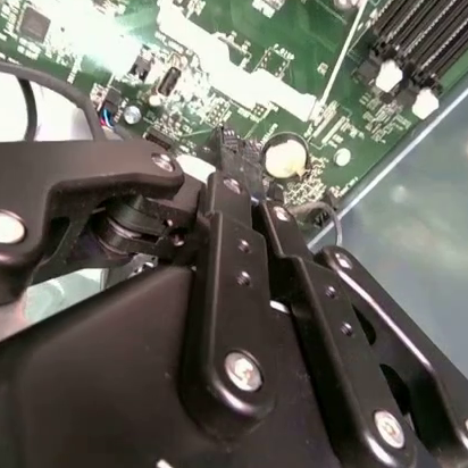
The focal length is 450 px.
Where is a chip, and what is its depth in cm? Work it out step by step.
Position in the image: (33, 23)
Endpoints: (21, 18), (47, 31)
Span in pixels = sqrt((47 - 21)**2 + (31 - 18)**2) = 29 px
True span ~ 1.1 cm
Distance from the camera = focal length * true span / span in pixels = 450 * 1.1 / 29 = 17.1 cm
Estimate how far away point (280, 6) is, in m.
0.175
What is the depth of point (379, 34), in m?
0.176
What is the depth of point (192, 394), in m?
0.066
